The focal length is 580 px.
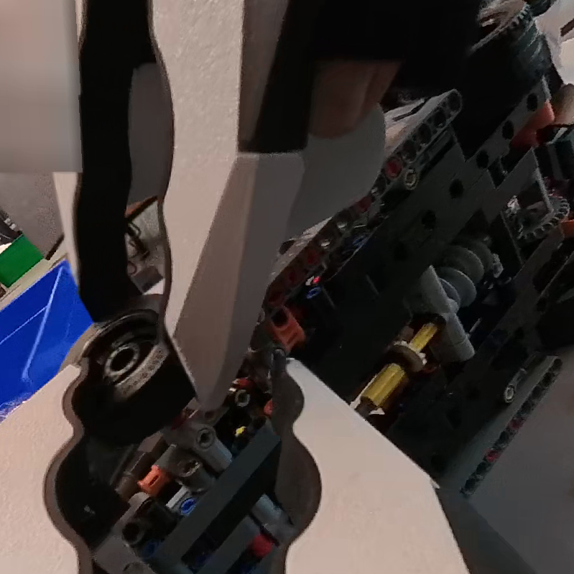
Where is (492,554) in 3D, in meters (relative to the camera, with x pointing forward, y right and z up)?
(0.080, 0.028, -0.038)

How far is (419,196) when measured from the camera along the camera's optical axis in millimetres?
205

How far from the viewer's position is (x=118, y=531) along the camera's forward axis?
133 millimetres

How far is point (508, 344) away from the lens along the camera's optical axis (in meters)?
0.238

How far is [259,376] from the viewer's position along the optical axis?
0.557 ft

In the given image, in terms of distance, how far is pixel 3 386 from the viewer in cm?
56.1

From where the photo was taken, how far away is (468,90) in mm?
223

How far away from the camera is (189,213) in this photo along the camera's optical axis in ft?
0.388

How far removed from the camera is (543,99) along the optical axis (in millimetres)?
246

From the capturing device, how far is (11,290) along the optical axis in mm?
1787
